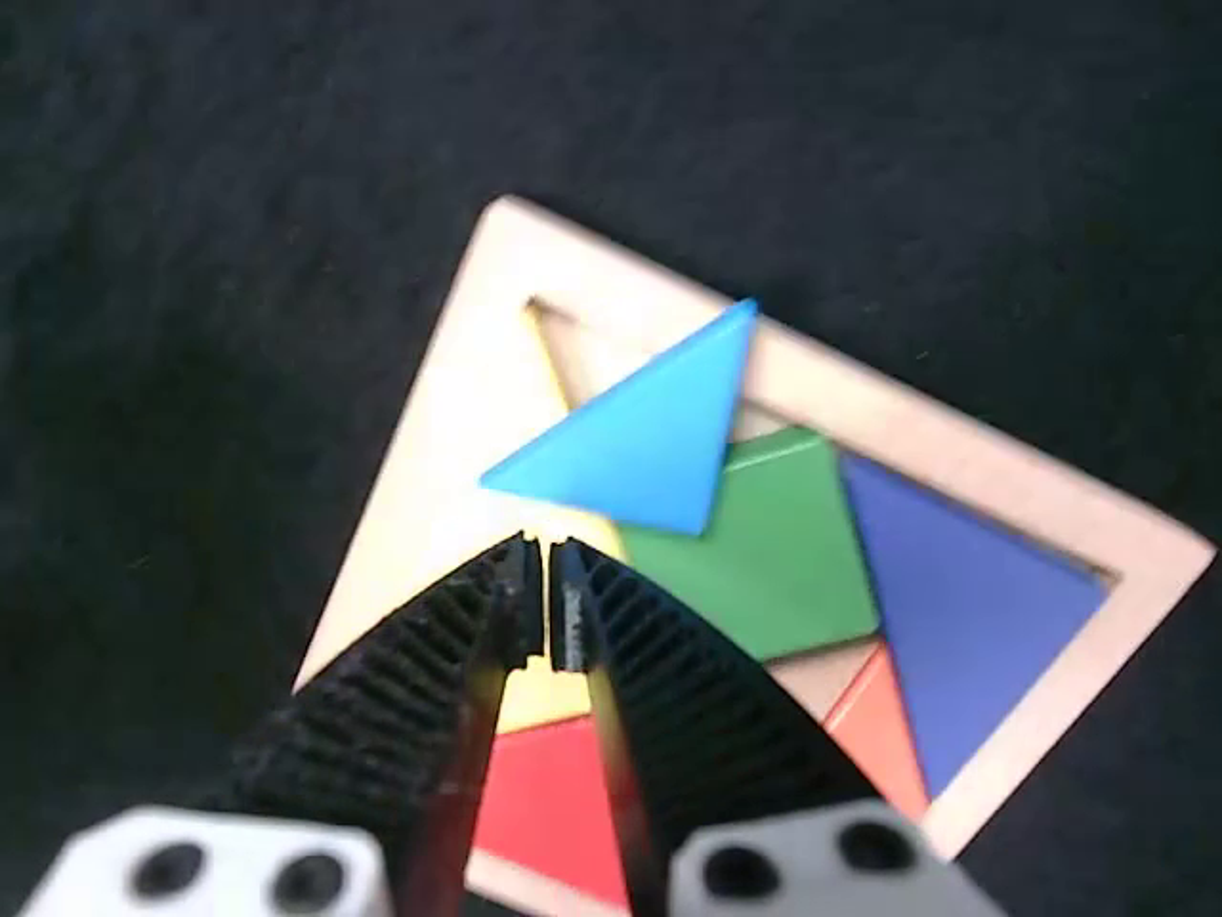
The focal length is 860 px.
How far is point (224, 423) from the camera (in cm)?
15.2
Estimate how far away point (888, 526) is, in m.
0.143
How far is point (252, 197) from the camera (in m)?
0.139
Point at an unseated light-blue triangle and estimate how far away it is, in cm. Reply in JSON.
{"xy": [638, 436], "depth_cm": 13.6}
